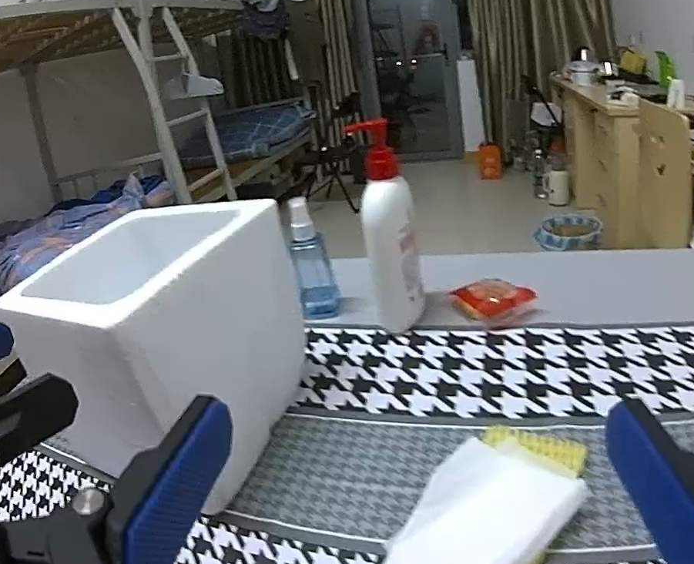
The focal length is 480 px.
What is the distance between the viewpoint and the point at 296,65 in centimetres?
328.9

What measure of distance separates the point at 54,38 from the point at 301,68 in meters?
2.007

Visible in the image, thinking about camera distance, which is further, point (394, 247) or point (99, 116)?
point (99, 116)

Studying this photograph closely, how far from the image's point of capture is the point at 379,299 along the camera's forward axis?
1.424ft

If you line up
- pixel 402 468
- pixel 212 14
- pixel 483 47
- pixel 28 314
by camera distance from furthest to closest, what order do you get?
pixel 483 47
pixel 212 14
pixel 402 468
pixel 28 314

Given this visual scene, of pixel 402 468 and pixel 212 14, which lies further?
pixel 212 14

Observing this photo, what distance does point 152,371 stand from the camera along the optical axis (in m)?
0.237

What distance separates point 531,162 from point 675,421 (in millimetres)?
3113

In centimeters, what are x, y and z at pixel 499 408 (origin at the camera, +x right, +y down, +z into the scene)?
(11.2, 9.6, 33.1)

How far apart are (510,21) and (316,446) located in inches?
142.86

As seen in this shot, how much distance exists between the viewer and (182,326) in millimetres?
259

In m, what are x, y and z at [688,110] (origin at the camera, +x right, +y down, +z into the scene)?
(1.250, -0.644, 1.333)

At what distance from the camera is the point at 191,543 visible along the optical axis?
26.9 cm

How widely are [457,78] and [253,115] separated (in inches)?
65.55

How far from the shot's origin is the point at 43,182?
2.263 m

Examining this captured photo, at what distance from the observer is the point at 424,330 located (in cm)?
44.2

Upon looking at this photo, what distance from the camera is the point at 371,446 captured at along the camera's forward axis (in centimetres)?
32.5
